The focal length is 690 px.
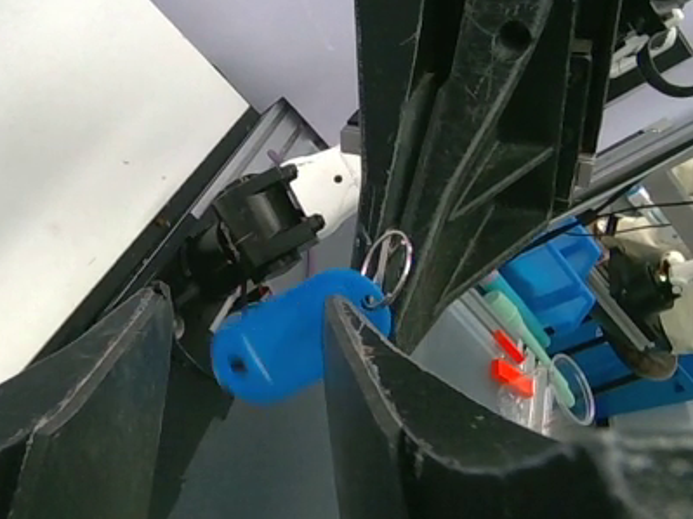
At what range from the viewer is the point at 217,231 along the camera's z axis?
589mm

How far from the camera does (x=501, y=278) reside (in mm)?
1085

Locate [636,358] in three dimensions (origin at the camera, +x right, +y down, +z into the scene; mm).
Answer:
(651, 222, 1639)

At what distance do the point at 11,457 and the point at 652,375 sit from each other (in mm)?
1848

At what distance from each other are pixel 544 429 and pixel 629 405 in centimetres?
181.4

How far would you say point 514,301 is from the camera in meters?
1.091

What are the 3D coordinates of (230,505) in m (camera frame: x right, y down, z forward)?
(-0.097, 0.203, 0.565)

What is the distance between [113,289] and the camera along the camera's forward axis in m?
0.565

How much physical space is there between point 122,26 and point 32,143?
210mm

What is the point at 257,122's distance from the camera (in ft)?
2.658

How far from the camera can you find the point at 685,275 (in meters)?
1.430

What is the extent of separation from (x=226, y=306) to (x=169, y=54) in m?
0.309

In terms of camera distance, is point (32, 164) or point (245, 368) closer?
point (245, 368)

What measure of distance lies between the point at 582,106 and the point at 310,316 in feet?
0.325

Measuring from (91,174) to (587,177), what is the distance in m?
0.490

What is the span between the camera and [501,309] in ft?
3.407

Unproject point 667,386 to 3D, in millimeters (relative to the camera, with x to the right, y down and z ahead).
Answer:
(1072, 423, 2450)

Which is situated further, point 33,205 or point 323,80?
point 323,80

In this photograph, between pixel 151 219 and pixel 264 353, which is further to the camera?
pixel 151 219

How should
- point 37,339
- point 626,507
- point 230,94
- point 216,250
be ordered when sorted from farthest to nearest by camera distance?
point 230,94 → point 216,250 → point 37,339 → point 626,507

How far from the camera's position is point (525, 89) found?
18.8 cm

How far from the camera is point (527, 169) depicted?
0.188m

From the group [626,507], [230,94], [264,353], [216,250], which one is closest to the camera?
[626,507]
